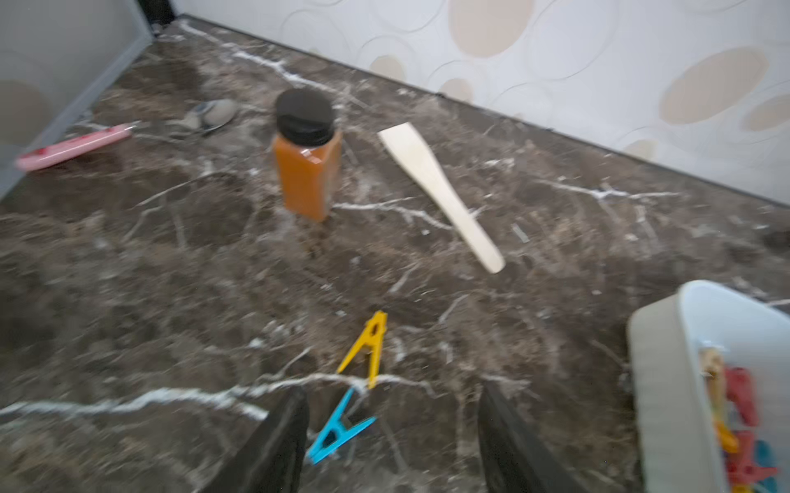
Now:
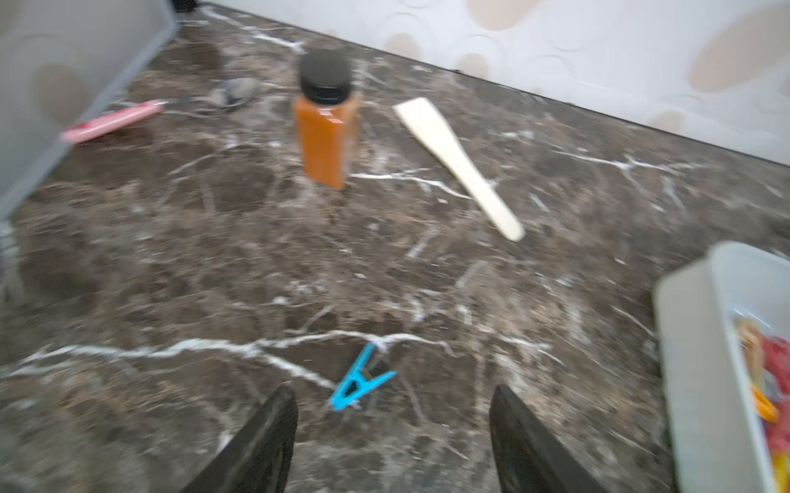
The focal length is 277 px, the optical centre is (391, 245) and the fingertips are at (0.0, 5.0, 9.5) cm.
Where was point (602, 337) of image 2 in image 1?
[579, 371]
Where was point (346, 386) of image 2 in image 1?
[324, 435]
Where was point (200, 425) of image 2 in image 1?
[168, 487]
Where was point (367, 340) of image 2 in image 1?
[347, 384]
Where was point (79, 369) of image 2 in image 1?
[29, 430]
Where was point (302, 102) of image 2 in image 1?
[282, 141]
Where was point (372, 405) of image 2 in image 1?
[351, 454]
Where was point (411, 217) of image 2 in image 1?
[394, 249]
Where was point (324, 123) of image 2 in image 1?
[305, 163]
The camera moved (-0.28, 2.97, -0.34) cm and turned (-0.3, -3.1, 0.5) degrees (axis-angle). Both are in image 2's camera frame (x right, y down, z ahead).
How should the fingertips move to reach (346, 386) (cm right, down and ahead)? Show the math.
Same point in image 1: (324, 435)
Lens distortion: small
With the camera's turn undone = (324, 435) rotated by (0.3, 3.1, -0.5) degrees = (342, 431)
Disparity in y = 431 - 386 = 45 px
Pixels from centre = 431 - 245 = 186 px
Depth = (focal length · move down - pixels from centre · move ahead) / disparity = (277 · 2.97 - 186 · (-0.34)) / 45 = (822.69 - (-63.24)) / 45 = 885.93 / 45 = 19.7 cm
Right of the camera ≈ -3.2 cm
Down from the camera ≈ 9.4 cm
From the fingertips = (right, down, depth) - fingertips = (-3.2, 9.4, 19.7) - (0.0, 5.0, 9.5) = (-3.2, 4.4, 10.2) cm
Would the fingertips close on that exact spot? no
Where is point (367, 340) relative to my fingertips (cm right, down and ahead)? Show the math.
Same point in image 1: (347, 384)
Lens distortion: small, but non-square pixels can throw off triangulation
Depth by eye ≈ 22.8 cm
Right of the camera ≈ -2.0 cm
Down from the camera ≈ 7.4 cm
From the fingertips = (right, down, depth) - fingertips = (-2.0, 7.4, 22.8) - (0.0, 5.0, 9.5) = (-2.0, 2.4, 13.3) cm
Would the fingertips close on that exact spot? no
